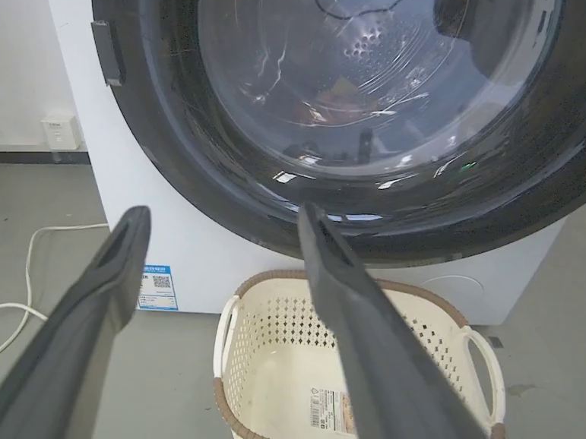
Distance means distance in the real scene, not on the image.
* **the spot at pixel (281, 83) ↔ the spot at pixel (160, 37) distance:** 14 centimetres
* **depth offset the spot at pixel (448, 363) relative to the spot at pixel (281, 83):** 10 centimetres
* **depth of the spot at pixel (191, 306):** 62 centimetres
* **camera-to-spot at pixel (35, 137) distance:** 100 centimetres
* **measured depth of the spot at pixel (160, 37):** 34 centimetres
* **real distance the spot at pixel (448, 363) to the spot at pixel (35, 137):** 116 centimetres
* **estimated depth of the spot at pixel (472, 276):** 58 centimetres
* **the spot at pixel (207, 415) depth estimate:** 53 centimetres
